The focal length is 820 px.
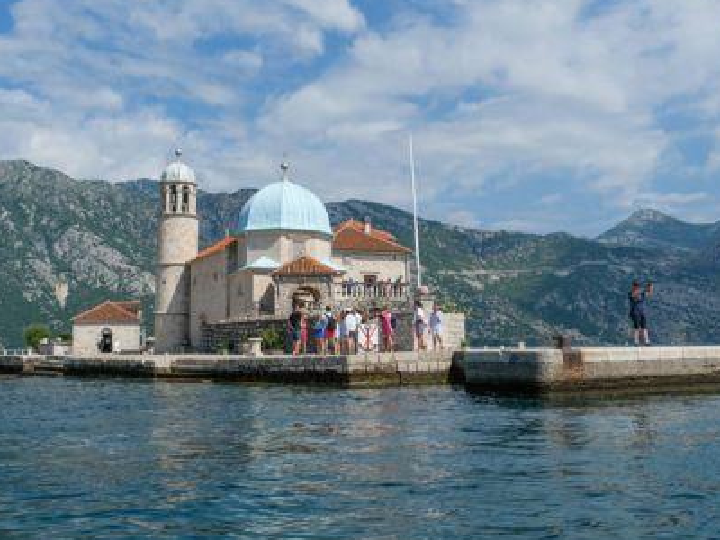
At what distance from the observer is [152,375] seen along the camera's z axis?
39.1 metres

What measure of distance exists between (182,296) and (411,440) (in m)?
48.0

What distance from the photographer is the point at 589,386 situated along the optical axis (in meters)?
22.7

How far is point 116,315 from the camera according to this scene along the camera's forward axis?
6897 centimetres

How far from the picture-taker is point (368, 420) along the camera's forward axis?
1850cm

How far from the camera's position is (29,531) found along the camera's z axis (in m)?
8.64

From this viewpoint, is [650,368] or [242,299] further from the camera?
[242,299]

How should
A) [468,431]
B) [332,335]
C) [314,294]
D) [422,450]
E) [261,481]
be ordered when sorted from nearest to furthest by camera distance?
[261,481] < [422,450] < [468,431] < [332,335] < [314,294]

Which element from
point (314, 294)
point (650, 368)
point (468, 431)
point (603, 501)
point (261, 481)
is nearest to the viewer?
point (603, 501)

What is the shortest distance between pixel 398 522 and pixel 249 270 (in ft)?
138

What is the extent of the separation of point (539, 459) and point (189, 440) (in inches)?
266

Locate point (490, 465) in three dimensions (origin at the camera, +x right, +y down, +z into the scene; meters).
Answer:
(1.92, 2.87, 12.10)

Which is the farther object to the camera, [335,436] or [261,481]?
[335,436]

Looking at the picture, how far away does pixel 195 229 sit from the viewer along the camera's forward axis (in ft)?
203

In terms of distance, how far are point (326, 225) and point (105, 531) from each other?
1838 inches

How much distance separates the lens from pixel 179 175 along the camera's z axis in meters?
60.5

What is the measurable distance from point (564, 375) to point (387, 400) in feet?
16.4

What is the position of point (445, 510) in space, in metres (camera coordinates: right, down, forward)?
(0.95, 2.68, 9.19)

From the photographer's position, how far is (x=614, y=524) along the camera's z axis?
831cm

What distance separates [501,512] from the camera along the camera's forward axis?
9.02 meters

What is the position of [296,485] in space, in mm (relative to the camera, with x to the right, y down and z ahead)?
(-836, 2826, 10906)

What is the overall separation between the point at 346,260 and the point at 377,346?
2089 centimetres

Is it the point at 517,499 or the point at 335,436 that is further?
the point at 335,436
